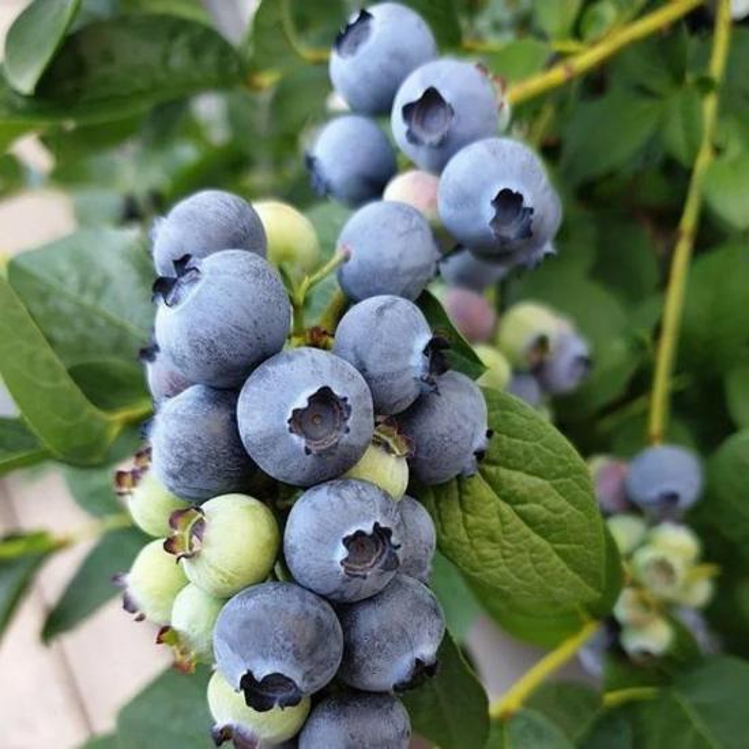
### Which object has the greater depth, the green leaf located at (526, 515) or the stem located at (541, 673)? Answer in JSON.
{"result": "stem"}

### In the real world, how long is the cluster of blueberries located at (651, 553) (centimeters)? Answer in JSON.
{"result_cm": 3.6}

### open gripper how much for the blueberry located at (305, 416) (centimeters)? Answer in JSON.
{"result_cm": 1.6}

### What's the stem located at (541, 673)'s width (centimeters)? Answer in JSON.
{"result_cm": 0.3}

